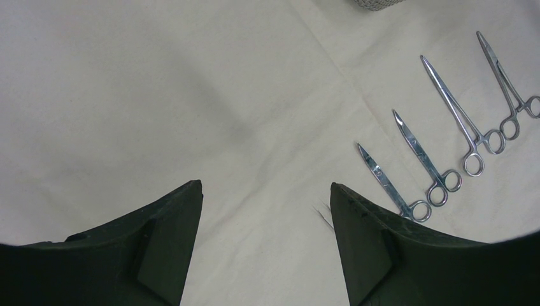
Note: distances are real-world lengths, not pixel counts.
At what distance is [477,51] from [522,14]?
2.67 inches

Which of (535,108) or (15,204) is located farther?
(535,108)

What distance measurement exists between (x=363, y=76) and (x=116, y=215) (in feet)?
0.956

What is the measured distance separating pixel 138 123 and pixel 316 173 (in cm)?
18.7

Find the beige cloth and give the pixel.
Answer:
(127, 95)

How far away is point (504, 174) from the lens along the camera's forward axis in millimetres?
344

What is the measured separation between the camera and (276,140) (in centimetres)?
28.7

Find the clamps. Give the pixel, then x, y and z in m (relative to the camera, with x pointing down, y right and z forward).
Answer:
[445, 94], at (-0.070, 0.202, 0.313)

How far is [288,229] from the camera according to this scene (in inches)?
11.93

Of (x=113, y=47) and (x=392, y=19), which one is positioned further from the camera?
(x=392, y=19)

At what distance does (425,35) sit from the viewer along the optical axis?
0.982 feet

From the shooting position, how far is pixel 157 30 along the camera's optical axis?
0.830ft

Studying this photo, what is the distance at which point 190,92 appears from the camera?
0.871 feet

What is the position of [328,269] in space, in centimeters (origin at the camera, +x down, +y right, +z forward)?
(13.4, 6.8, 31.9)

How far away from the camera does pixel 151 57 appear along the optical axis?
0.838ft

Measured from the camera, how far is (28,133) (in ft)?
0.806

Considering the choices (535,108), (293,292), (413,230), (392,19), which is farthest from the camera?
(535,108)

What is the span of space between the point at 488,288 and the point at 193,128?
0.255m

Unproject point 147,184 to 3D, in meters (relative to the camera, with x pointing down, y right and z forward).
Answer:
(0.029, -0.121, 0.270)
